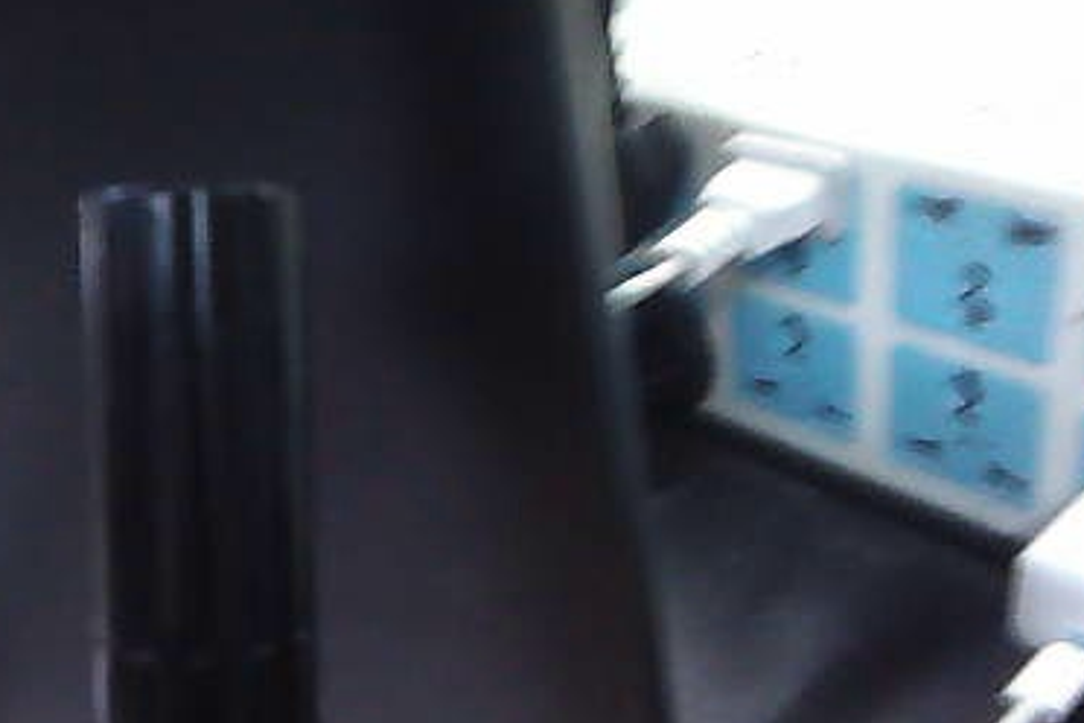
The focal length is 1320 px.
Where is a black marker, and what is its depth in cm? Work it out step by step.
Location: (196, 607)
Opposite edges: (95, 660), (314, 654)
Size in the image = √((314 - 95)² + (660 - 654)²) = 219 px
Real size ≈ 1.4 cm
Depth = focal length · real size / size in the image = 1320 · 1.4 / 219 = 8.4 cm
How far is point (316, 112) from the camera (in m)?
0.122
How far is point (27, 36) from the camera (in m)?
0.124
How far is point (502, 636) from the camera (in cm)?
16.1
